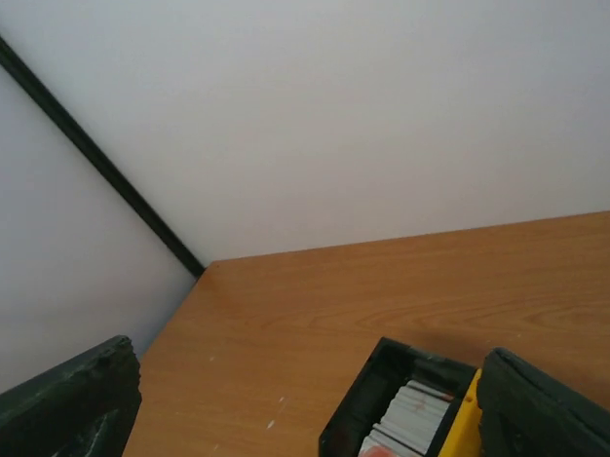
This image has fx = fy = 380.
the spot at 335,251/the spot at 549,171 closer to camera	the spot at 549,171
farther from camera (the spot at 584,60 vs the spot at 482,242)	the spot at 482,242
straight-line distance the spot at 482,242 to the spot at 360,307	0.23 m
range the spot at 549,171 to the spot at 584,60	0.16 m
nearer the camera, the spot at 460,372 or the spot at 327,210	the spot at 460,372
the spot at 360,307 depth (from camera)	0.64 m
3D distance between the spot at 327,210 and the spot at 460,372	0.42 m
